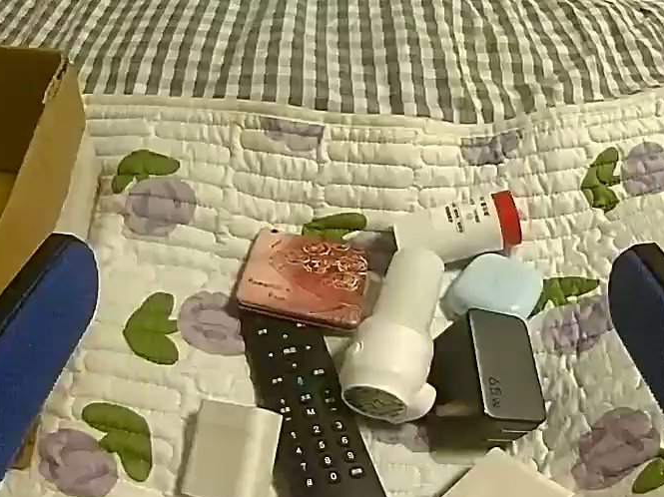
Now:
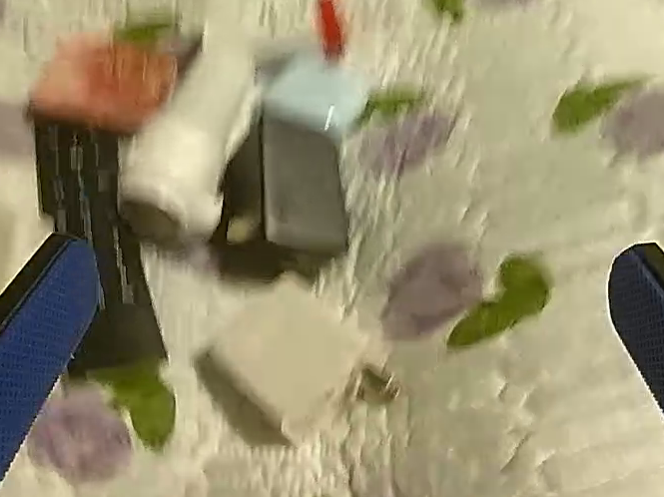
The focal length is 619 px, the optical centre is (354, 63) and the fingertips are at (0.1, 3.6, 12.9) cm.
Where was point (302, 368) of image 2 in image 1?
out of view
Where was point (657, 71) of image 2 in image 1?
out of view
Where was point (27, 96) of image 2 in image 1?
[231, 294]
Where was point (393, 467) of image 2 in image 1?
out of view
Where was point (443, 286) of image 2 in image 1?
[627, 444]
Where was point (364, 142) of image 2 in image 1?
[544, 325]
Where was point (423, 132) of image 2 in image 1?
[595, 314]
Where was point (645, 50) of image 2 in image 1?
out of view
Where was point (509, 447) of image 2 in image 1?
out of view
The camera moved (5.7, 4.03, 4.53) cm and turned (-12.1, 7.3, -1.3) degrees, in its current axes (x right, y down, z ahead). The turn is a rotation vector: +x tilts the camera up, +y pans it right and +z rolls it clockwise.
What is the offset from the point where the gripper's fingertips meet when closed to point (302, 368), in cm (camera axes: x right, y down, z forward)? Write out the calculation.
Same point in image 1: out of view, so can't triangulate
Depth by eye ≈ 20.9 cm
Right of the camera ≈ -1.9 cm
Down from the camera ≈ 11.3 cm
Offset = (right, down, depth) − fingertips = (-1.9, 11.3, 20.9) − (0.1, 3.6, 12.9) = (-2.0, 7.7, 8.0) cm
Between the fingers? no
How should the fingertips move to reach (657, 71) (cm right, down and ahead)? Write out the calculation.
Same point in image 1: out of view, so can't triangulate
Depth by eye ≈ 27.0 cm
Right of the camera ≈ 14.5 cm
Down from the camera ≈ 0.4 cm
Offset = (right, down, depth) − fingertips = (14.5, 0.4, 27.0) − (0.1, 3.6, 12.9) = (14.4, -3.2, 14.1) cm
Between the fingers? no
